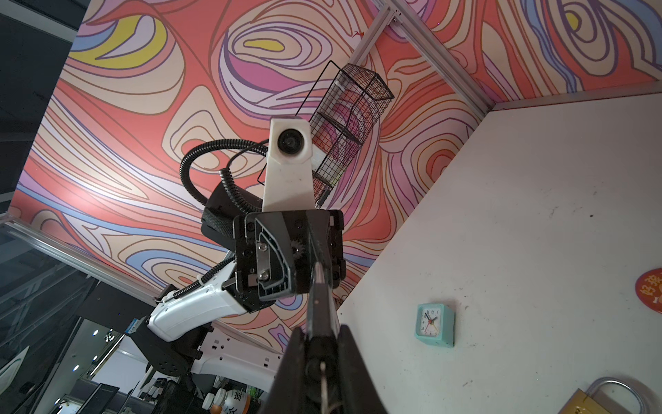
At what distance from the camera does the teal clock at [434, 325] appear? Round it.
41 centimeters
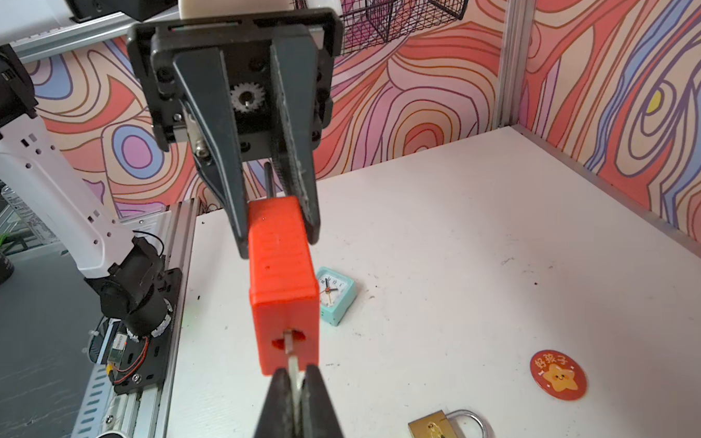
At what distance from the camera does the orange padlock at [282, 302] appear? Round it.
10 centimeters
